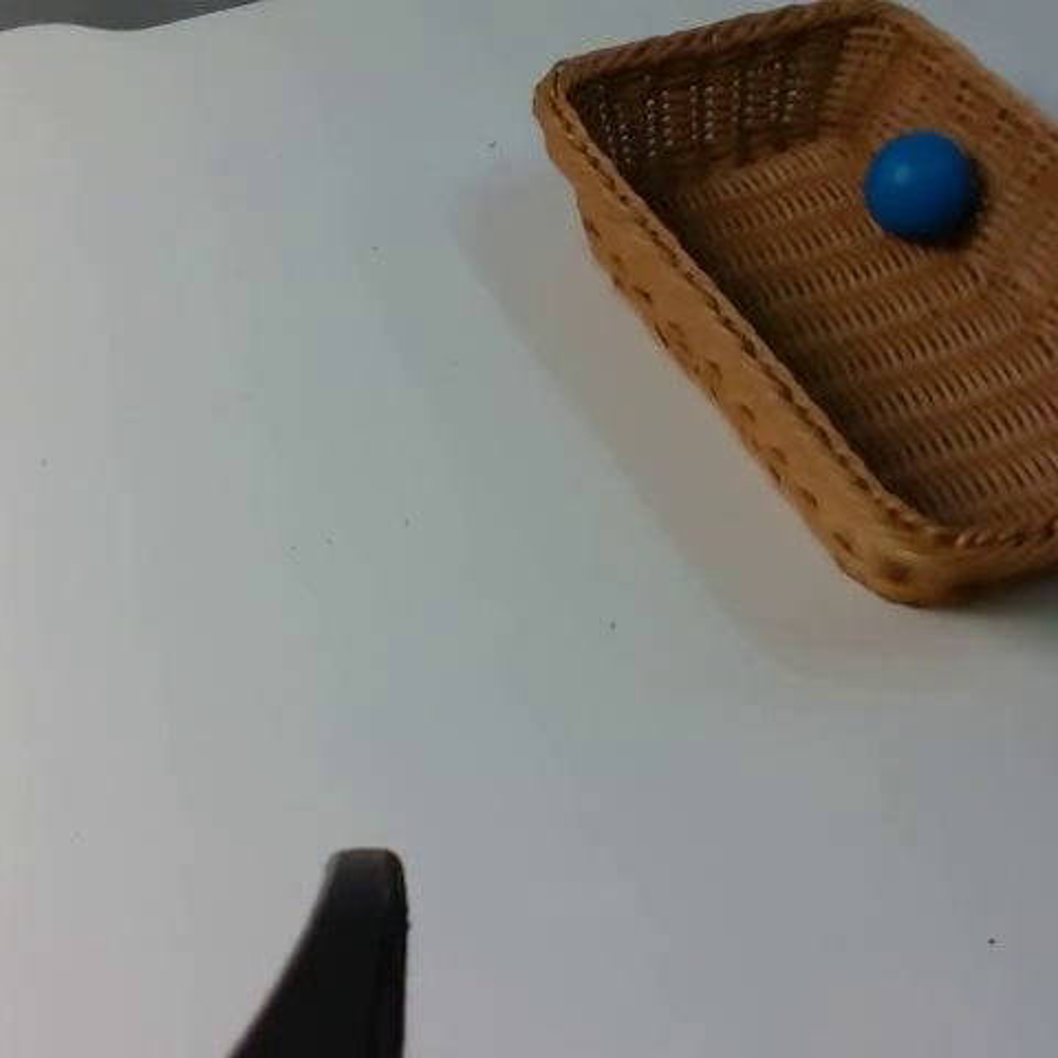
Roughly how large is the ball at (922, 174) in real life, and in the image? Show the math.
True span ≈ 4.9 cm
Edge pixels: (922, 131), (922, 243)
Span in pixels = 243 − 131 = 112 px
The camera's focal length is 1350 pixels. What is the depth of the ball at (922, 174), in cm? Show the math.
Depth = focal length × true span / span in pixels = 1350 × 4.9 / 112 = 59.1 cm
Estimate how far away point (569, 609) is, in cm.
49.5
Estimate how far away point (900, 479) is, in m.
0.529
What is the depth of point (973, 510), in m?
0.520
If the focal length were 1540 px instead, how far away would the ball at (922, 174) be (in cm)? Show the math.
Depth = focal length × true span / span in pixels = 1540 × 4.9 / 112 = 67.4 cm
